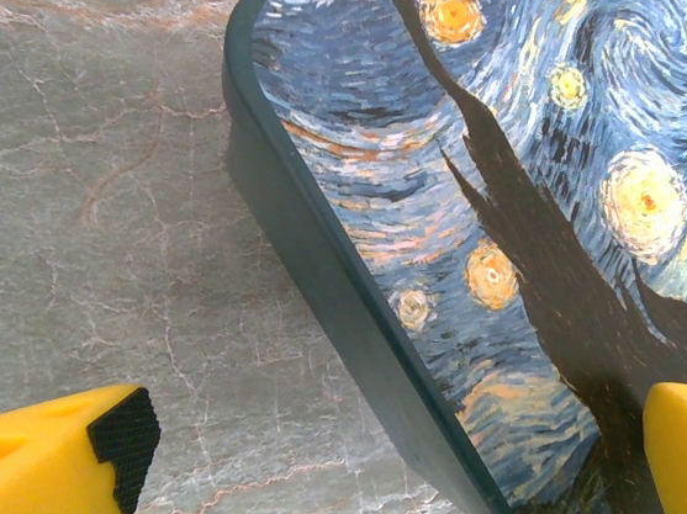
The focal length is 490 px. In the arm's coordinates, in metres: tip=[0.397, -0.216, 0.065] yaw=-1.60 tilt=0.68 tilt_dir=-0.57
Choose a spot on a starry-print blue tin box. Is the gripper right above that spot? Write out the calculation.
Starry-print blue tin box: pixel (511, 143)
Spot straight below the gripper: (394, 409)
Offset right in the image ≈ 0.016 m
Offset up in the image ≈ 0.049 m
Image right, in the arm's axes = (cos(yaw), sin(yaw)) = (cos(-1.60), sin(-1.60)) = (-0.029, -1.000)
Image up, in the arm's axes = (-sin(yaw), cos(yaw)) = (1.000, -0.029)
Move = offset right × image right + offset up × image up = 0.016 × (-0.029, -1.000) + 0.049 × (1.000, -0.029) = (0.049, -0.017) m
Goal = tip + move = (0.397, -0.216) + (0.049, -0.017) = (0.446, -0.233) m
Length of the move = √(0.049² + (-0.017)²) = 0.052 m
Lined up (within 0.02 m)? 0.052 ≥ 0.02, so no
